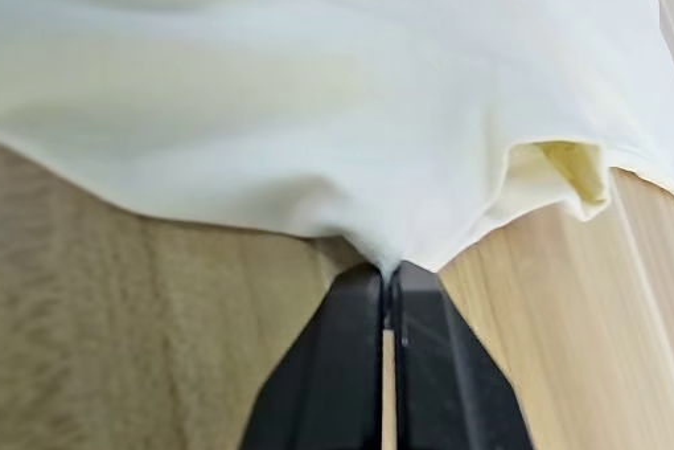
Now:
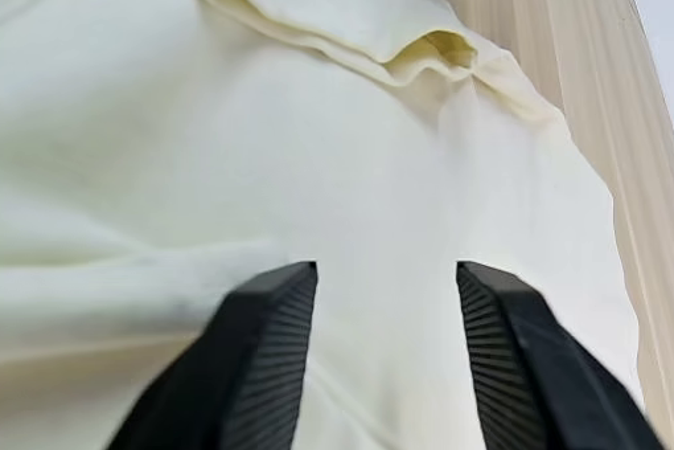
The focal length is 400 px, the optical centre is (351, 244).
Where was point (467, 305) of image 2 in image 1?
on the gripper
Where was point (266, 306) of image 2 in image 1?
on the gripper
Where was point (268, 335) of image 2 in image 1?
on the gripper
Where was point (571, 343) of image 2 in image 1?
on the gripper
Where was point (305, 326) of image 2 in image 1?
on the gripper
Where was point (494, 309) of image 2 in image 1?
on the gripper
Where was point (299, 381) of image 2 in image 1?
on the gripper
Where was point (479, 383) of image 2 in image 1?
on the gripper
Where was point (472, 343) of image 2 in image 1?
on the gripper
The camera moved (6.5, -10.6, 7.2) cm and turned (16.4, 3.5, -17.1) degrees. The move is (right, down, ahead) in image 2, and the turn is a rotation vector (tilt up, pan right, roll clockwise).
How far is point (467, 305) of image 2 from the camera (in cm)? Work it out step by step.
Same point in image 1: it moves with the camera, so can't triangulate
Estimated depth ≈ 9.0 cm
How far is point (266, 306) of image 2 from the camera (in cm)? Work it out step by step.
Same point in image 1: it moves with the camera, so can't triangulate
Estimated depth ≈ 6.8 cm
